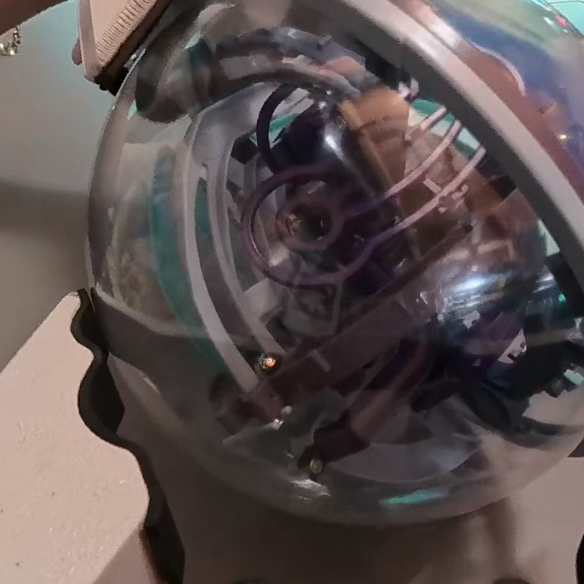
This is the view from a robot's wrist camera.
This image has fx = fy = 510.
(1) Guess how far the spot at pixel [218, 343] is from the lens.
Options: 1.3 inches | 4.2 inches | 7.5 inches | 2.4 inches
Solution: 4.2 inches
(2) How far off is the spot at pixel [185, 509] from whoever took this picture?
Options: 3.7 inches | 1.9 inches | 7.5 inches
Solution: 7.5 inches
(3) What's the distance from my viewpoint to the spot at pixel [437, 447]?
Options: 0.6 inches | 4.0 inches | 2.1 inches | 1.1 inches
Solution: 4.0 inches
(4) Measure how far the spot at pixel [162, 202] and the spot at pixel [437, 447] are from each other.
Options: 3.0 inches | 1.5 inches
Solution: 3.0 inches
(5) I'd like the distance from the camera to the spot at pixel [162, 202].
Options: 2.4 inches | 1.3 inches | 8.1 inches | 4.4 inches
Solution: 4.4 inches
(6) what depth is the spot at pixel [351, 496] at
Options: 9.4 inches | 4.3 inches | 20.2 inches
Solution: 4.3 inches
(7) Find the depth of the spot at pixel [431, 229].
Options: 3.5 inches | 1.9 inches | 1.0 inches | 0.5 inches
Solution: 3.5 inches
